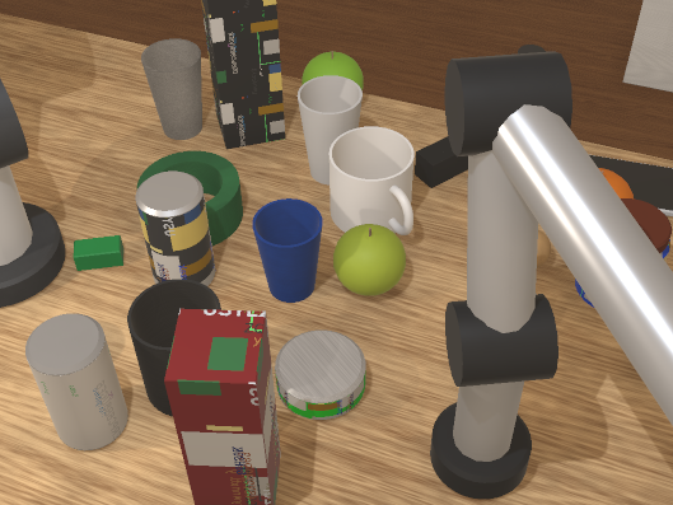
How far is the mug at (x=372, y=196) from the can at (x=78, y=380)?

36.9 cm.

Which is nearer to the camera, would you say: the mug at (x=372, y=196) or the can at (x=78, y=380)?

The can.

I need to know if the point at (x=169, y=5) is closer than 650 cm to the camera. True or false?

True.

Depth to the block at (x=439, y=163), please.

106.0 cm.

